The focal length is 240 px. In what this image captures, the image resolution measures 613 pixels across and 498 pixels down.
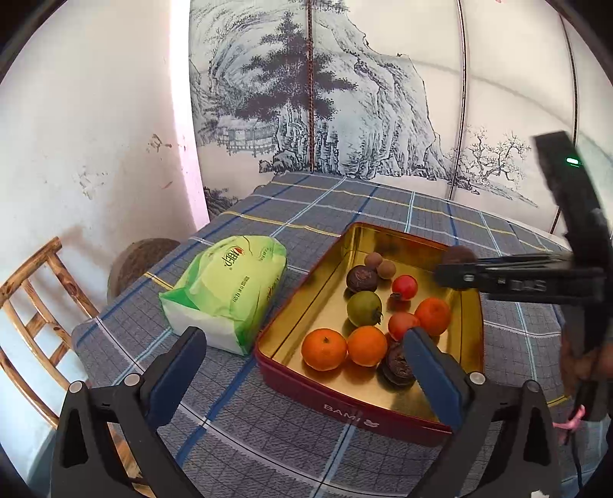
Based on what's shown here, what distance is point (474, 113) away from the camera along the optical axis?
19.19 inches

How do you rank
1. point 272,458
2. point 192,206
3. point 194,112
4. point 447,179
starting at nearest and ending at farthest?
1. point 272,458
2. point 447,179
3. point 194,112
4. point 192,206

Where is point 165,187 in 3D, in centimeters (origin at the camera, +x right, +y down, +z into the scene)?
(-57.2, -29.9, 81.4)

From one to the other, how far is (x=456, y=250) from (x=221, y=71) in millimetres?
902

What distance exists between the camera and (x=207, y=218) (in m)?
1.021

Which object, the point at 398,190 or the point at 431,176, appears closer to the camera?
the point at 398,190

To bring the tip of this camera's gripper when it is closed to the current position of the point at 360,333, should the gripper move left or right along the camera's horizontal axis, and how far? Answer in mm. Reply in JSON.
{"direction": "right", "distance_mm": 47}

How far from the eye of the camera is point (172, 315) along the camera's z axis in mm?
199

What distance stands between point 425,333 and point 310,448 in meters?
0.124

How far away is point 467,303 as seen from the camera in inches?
8.80

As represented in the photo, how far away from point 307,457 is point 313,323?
13.5 cm

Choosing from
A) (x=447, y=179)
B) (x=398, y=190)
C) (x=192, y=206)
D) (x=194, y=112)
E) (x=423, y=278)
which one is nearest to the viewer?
(x=423, y=278)

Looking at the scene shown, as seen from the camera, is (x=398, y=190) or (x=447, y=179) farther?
(x=447, y=179)

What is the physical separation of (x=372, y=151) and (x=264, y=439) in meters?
0.764

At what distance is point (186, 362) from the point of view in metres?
0.082

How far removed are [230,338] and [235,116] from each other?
80.1cm

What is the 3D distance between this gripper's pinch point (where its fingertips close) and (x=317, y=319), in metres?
0.115

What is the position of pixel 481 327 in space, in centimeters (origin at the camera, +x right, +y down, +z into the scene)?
(15.9, 6.0, 16.3)

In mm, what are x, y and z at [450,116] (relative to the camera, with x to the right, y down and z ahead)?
(453, -447, 527)

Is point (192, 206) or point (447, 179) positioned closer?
point (447, 179)

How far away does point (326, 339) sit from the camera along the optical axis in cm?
18.5

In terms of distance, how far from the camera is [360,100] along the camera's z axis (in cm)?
58.8

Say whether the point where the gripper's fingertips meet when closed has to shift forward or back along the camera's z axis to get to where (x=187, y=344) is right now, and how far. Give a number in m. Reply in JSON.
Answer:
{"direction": "back", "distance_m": 0.045}

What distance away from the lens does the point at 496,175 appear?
555 mm

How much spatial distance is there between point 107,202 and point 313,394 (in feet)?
2.801

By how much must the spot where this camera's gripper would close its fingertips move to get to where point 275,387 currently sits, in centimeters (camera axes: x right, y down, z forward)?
(-2.4, 6.8, 4.0)

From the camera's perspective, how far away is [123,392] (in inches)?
2.06
